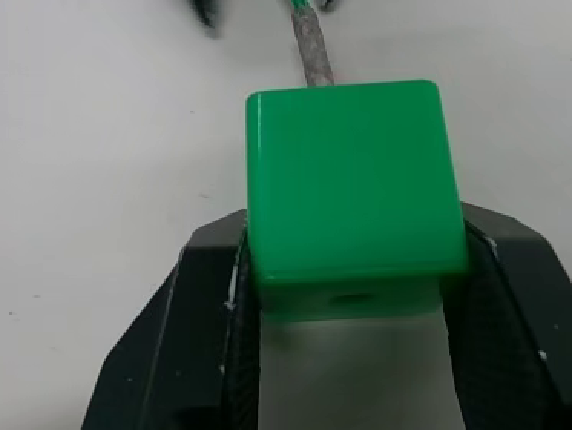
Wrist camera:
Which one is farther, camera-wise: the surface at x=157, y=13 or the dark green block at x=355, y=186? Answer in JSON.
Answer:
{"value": "surface at x=157, y=13"}
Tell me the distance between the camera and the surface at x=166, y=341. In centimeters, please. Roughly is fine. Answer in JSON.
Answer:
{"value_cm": 6}
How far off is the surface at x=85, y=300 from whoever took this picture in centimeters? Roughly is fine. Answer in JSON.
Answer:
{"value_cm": 10}
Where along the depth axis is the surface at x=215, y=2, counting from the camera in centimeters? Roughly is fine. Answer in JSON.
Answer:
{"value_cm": 12}
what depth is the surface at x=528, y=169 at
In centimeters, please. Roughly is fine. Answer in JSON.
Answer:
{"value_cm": 11}
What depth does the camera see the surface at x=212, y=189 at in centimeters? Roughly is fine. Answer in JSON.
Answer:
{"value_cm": 11}
